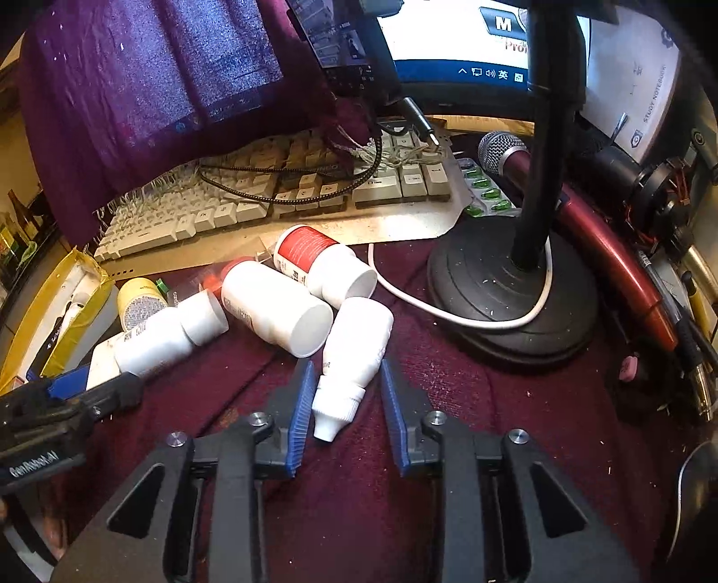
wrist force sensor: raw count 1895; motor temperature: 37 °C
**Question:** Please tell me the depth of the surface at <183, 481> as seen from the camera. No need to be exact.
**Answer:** 5 cm

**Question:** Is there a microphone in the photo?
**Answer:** Yes, a red one

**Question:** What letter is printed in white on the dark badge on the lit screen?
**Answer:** M

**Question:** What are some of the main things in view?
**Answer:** White bottles, a keyboard, a microphone, a black stand, screens and gripper jaws

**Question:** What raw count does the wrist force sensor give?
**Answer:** 1895

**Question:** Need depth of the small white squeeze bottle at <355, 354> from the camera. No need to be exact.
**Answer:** 11 cm

